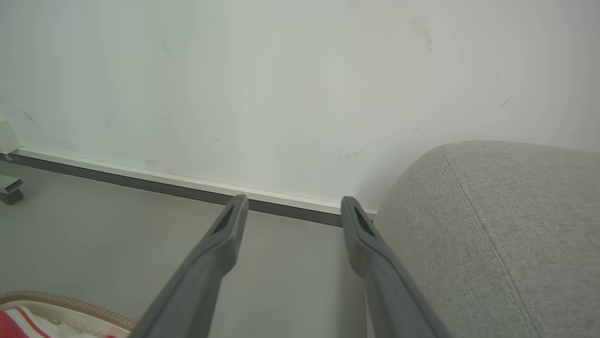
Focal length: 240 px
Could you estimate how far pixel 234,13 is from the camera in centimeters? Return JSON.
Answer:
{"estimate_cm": 38.0}
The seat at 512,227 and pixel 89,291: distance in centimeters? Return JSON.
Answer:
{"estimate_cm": 63.2}
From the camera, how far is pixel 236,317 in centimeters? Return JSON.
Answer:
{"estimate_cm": 39.8}
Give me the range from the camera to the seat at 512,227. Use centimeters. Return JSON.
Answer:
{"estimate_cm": 17.3}
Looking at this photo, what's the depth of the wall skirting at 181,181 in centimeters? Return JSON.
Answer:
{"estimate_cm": 58.9}
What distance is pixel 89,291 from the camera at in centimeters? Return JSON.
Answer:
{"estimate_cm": 40.5}
